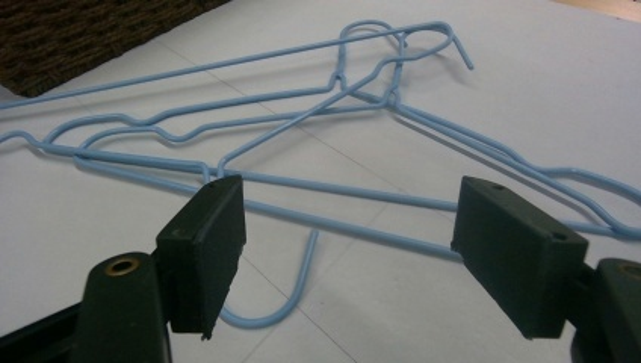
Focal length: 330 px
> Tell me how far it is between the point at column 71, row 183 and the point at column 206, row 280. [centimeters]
~20.3 cm
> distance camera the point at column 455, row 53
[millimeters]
~287 mm
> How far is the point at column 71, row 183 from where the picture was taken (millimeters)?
~216 mm
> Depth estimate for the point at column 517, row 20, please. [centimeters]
~31.5 cm
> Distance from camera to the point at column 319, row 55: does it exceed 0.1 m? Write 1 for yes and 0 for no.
1
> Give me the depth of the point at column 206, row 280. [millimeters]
~70 mm
